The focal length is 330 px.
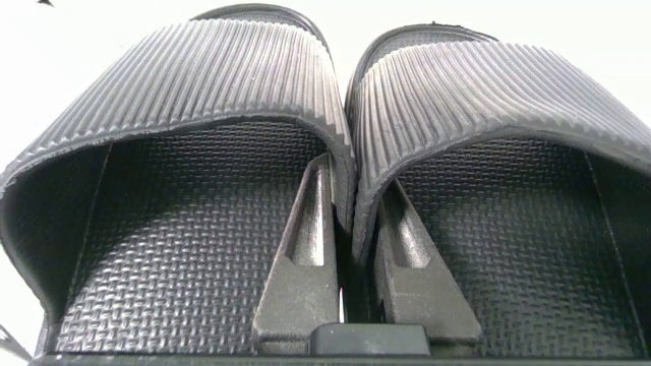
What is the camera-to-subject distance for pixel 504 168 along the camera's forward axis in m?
0.124

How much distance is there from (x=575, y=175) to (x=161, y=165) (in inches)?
6.07

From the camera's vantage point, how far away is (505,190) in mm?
123

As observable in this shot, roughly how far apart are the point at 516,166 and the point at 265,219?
3.76 inches

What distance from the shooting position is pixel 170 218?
113mm

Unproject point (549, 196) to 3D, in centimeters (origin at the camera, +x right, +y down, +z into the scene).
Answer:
(8.4, 0.6, 12.3)

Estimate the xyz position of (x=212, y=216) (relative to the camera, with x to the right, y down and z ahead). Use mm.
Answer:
(-39, 12, 116)

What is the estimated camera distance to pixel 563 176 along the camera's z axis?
12.4 cm

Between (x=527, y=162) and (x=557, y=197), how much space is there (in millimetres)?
17

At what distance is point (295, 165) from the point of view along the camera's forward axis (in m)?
0.124

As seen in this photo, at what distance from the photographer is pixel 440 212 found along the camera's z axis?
0.117 metres

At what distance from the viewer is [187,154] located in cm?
12.3

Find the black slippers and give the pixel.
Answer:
(204, 122)

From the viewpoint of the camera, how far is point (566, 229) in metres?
0.118
